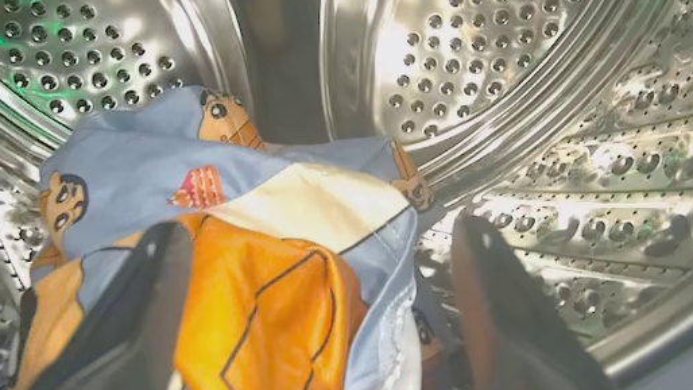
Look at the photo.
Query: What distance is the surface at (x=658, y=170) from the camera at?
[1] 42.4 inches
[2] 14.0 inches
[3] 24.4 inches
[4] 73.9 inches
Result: 2
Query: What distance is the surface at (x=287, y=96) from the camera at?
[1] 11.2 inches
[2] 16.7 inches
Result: 2
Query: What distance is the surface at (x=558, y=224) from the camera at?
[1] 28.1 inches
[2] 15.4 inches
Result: 2
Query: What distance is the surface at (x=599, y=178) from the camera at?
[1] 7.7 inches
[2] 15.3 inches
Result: 2
